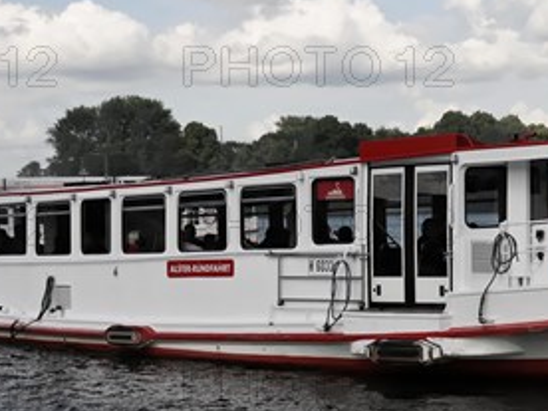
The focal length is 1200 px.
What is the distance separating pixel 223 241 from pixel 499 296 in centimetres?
621

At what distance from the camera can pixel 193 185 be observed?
2333 centimetres

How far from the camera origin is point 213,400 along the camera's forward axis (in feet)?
62.9

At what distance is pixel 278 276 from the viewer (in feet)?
71.2

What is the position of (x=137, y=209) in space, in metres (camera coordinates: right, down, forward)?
(-2.72, 0.09, 24.52)

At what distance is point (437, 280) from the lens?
65.0 ft

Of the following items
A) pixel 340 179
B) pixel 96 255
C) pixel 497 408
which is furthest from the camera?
pixel 96 255

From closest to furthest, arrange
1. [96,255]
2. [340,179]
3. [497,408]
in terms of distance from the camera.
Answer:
1. [497,408]
2. [340,179]
3. [96,255]

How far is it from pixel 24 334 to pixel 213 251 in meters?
6.00

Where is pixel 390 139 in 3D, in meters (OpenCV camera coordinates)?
(1.94, -1.09, 20.07)

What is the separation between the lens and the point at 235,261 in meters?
22.3

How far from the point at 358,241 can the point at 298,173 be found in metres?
1.83

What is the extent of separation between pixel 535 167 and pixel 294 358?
5558mm

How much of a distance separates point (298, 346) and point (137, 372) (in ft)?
10.7

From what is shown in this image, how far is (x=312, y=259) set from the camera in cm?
2124

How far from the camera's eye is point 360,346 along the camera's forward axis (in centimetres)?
1964

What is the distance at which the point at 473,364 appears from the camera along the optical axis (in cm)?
1925

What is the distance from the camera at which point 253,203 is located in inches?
879

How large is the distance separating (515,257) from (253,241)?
5.43 m

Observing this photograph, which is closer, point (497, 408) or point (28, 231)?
point (497, 408)

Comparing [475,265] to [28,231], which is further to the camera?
[28,231]

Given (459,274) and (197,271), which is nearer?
(459,274)

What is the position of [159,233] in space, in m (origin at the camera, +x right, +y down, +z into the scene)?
(-2.24, 0.56, 24.04)
